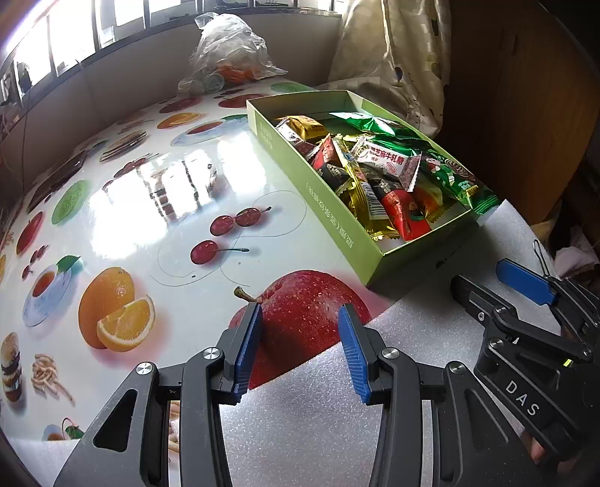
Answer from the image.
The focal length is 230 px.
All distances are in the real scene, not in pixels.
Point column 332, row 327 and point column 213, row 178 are 17cm apart.
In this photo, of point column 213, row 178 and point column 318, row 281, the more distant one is point column 213, row 178.
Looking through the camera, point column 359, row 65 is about 54cm away.
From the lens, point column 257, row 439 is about 8cm away.
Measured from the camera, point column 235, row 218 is 17cm away.
